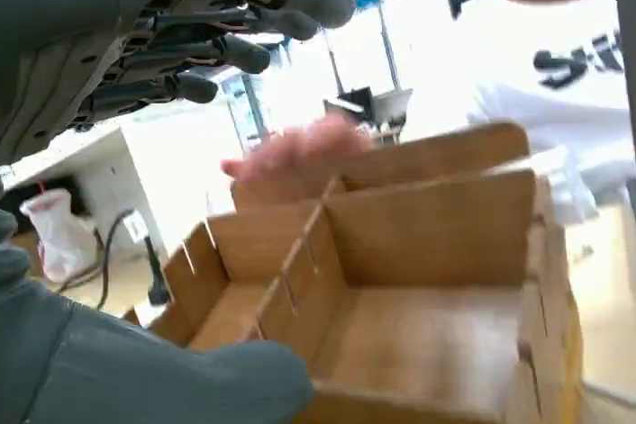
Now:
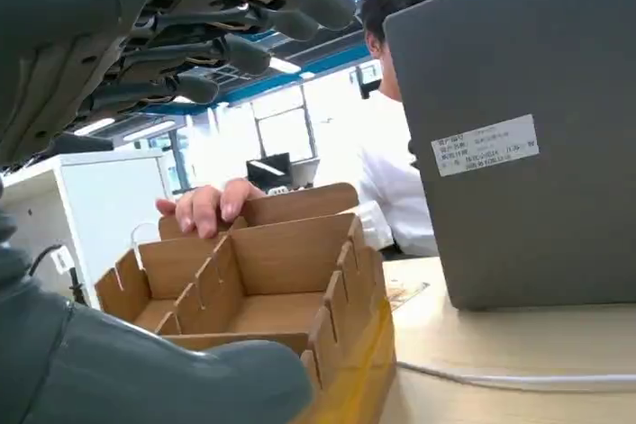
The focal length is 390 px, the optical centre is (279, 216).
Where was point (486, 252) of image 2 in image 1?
out of view
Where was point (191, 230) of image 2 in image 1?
[272, 198]
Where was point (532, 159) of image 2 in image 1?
out of view
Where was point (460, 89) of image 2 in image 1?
out of view
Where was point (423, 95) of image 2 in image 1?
out of view
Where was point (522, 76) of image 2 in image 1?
out of view
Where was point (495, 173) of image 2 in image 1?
out of view
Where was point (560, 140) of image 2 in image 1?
out of view
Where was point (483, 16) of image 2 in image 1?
out of view
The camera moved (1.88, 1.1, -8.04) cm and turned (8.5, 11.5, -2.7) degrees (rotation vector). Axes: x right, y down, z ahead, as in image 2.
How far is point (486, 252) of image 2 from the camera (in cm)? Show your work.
In image 1: out of view, so can't triangulate
Estimated depth ≈ 29.9 cm
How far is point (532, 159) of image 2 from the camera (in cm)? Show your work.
In image 1: out of view, so can't triangulate
Estimated depth ≈ 26.2 cm
